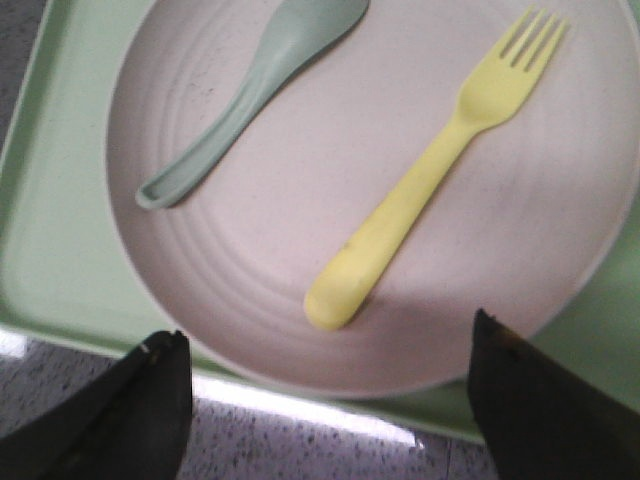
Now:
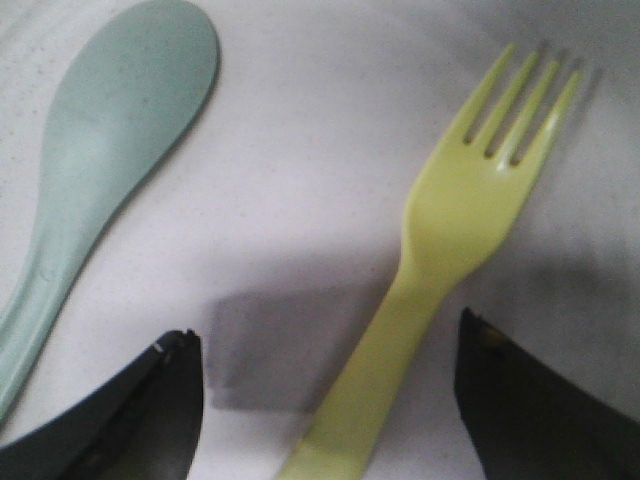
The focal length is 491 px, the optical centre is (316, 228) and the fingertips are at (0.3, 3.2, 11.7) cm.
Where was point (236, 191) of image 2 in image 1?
[361, 74]
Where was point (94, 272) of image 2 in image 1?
[269, 111]
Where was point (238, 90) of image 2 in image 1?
[375, 20]
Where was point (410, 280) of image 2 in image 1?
[454, 128]
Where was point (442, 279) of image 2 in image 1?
[474, 128]
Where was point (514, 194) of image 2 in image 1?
[524, 87]
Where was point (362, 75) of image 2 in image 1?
[447, 20]
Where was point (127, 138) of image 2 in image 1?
[315, 28]
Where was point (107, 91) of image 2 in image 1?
[311, 2]
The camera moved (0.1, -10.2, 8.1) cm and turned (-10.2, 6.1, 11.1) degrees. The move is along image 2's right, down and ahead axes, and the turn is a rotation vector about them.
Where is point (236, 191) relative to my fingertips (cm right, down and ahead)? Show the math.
In image 1: (361, 74)
Lens distortion: small
Corrected for the turn = (361, 74) rotated by (10.2, -6.1, -11.1) degrees = (269, -29)
Disparity in y = -29 - 191 = -220 px
Pixels from centre = -29 - 228 = -257 px
Depth = (focal length * move down - pixels from centre * move ahead) / disparity = (491 * (-10.2) - (-257) * 8.1) / (-220) = (-5008.2 - (-2081.7)) / (-220) = -2926.5 / (-220) = 13.3 cm
Right of the camera = (x - centre x) * depth / focal length = (236 - 316) * 13.3 / 491 = -2.2 cm
Down from the camera = (y - centre y) * depth / focal length = (191 - 228) * 13.3 / 491 = -1.0 cm
Offset = (right, down, depth) - fingertips = (-2.2, -1.0, 13.3) - (0.3, 3.2, 11.7) = (-2.5, -4.2, 1.6) cm
Is that point where the fingertips would close? no
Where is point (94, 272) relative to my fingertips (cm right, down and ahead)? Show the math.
In image 1: (269, 111)
Lens distortion: small
Corrected for the turn = (269, 111) rotated by (10.2, -6.1, -11.1) degrees = (179, 28)
Disparity in y = 28 - 272 = -244 px
Pixels from centre = 28 - 228 = -200 px
Depth = (focal length * move down - pixels from centre * move ahead) / disparity = (491 * (-10.2) - (-200) * 8.1) / (-244) = (-5008.2 - (-1620)) / (-244) = -3388.2 / (-244) = 13.9 cm
Right of the camera = (x - centre x) * depth / focal length = (94 - 316) * 13.9 / 491 = -6.3 cm
Down from the camera = (y - centre y) * depth / focal length = (272 - 228) * 13.9 / 491 = 1.2 cm
Offset = (right, down, depth) - fingertips = (-6.3, 1.2, 13.9) - (0.3, 3.2, 11.7) = (-6.6, -2.0, 2.2) cm
Is that point where the fingertips would close? no
